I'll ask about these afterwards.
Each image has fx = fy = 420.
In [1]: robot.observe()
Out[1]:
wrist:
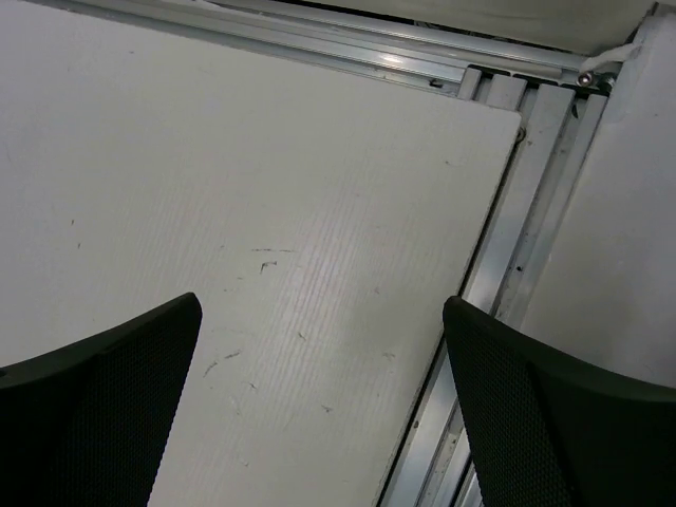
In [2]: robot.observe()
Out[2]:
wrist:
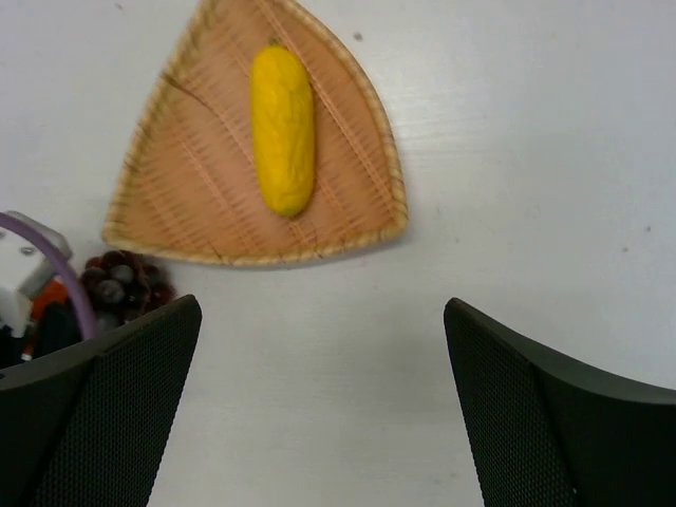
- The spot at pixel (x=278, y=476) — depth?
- 38.4 centimeters.
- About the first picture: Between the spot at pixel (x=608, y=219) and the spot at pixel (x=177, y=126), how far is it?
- 29.9 centimeters.
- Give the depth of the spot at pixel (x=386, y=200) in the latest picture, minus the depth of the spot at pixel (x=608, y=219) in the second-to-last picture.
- 8.0 centimeters.
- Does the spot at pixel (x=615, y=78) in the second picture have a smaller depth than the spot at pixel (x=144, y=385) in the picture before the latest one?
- No.
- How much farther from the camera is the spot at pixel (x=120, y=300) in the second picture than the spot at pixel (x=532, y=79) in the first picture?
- 6.8 centimeters.
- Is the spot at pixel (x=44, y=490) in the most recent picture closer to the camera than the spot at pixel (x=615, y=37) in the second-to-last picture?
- Yes.
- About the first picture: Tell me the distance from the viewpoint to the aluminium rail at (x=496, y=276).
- 24.9 centimeters.
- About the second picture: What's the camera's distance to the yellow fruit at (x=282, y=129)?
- 29.0 centimeters.
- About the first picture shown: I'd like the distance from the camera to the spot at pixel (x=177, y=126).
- 31.7 centimeters.
